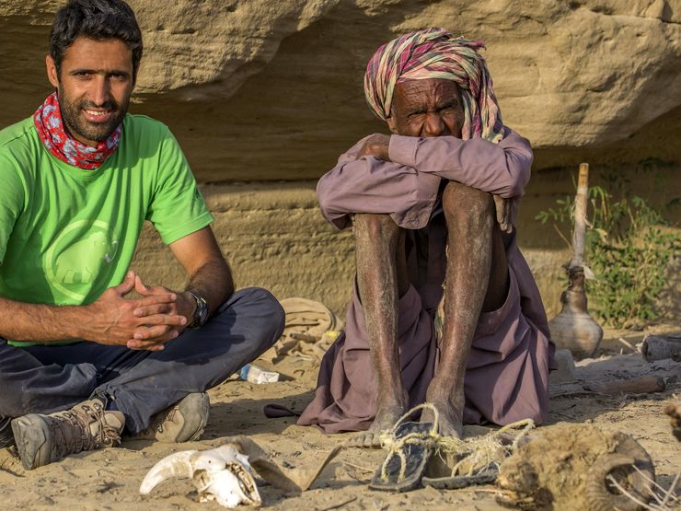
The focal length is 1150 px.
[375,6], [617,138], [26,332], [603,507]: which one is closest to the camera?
[603,507]

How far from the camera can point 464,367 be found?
353cm

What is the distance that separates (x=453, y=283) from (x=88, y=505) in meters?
1.36

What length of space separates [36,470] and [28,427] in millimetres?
123

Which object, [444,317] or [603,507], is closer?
[603,507]

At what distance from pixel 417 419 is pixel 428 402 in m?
0.17

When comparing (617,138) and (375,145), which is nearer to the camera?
(375,145)

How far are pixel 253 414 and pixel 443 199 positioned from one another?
1.12 m

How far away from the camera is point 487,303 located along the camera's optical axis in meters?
3.76

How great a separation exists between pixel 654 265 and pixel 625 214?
53 cm

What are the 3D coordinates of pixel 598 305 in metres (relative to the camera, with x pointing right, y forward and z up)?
(1.47, 6.67, -0.28)

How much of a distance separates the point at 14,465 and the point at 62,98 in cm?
115

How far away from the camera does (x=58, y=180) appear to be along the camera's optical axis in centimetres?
359

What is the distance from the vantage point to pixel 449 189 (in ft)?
11.7

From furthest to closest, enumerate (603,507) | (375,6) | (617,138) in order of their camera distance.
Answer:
(617,138) → (375,6) → (603,507)

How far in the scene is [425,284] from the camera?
12.6 feet

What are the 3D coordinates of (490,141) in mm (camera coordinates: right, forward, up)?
(479, 3700, 364)

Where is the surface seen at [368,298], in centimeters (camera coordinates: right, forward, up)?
(9, 356, -13)

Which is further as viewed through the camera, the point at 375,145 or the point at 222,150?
the point at 222,150

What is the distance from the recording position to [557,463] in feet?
8.73

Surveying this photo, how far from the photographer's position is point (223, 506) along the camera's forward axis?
2.71 metres

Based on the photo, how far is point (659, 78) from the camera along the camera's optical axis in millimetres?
5832

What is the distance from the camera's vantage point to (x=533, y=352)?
3.84 m
